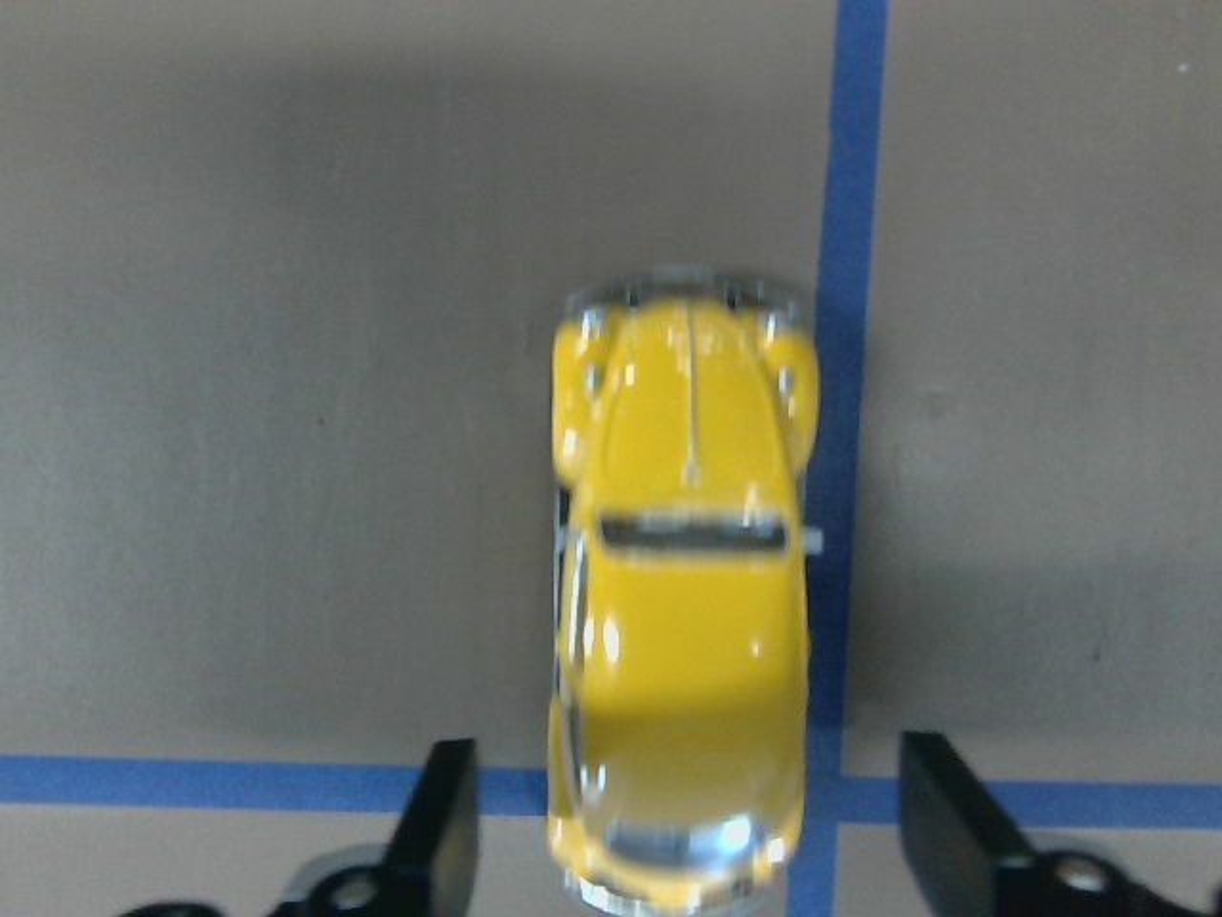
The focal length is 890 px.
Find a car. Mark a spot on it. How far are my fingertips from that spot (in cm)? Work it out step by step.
Where the fingertips would meet: pixel (684, 779), depth: about 16.0 cm
Car: pixel (684, 367), depth: about 14.5 cm
Forward = object depth - fingertip depth = 14.5 - 16.0 = -1.5 cm
Right of the fingertips: about -0.1 cm
Down from the fingertips: about -7.3 cm
Total distance = sqrt(forward^2 + right^2 + down^2) = sqrt((-1.5)^2 + (-0.1)^2 + (-7.3)^2) = 7.5 cm
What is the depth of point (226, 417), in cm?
17.3
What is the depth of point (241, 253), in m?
0.171
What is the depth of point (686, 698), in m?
0.141
